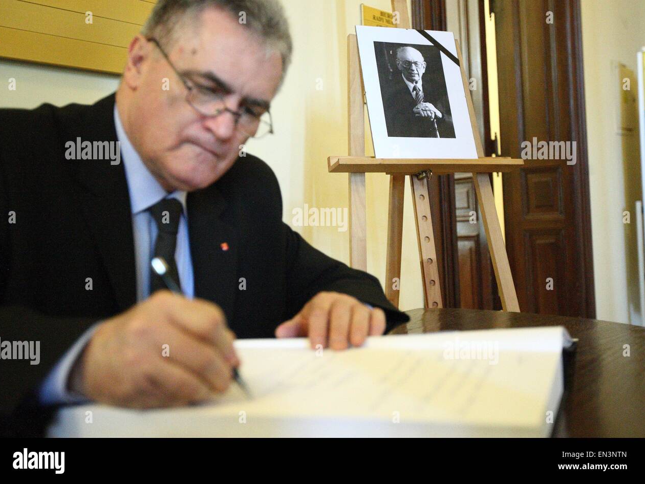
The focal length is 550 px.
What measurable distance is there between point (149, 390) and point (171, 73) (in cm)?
37

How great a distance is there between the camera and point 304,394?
0.36m

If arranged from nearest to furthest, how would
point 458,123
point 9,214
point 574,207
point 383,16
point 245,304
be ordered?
point 9,214, point 245,304, point 458,123, point 383,16, point 574,207

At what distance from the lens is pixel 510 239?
2.82m

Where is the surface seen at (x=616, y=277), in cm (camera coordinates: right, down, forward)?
(142, 17, 268)

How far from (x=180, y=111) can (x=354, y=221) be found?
1004 mm

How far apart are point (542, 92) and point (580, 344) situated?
2.21 m

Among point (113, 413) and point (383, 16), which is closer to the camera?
point (113, 413)

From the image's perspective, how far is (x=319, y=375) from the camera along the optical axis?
411 mm

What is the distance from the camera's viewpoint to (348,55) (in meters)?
1.67

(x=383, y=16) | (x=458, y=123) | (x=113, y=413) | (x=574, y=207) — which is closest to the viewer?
(x=113, y=413)

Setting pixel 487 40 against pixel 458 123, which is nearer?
pixel 458 123

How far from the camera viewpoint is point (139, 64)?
58 centimetres

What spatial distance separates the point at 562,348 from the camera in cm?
56

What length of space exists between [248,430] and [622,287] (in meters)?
2.83

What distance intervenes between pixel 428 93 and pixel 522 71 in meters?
1.29

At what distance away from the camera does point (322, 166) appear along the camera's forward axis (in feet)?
6.27

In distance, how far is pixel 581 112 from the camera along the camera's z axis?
8.38 ft

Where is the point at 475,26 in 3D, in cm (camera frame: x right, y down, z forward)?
(78, -110, 282)

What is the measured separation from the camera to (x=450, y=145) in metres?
1.67

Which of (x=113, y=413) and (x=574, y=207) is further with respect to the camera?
(x=574, y=207)
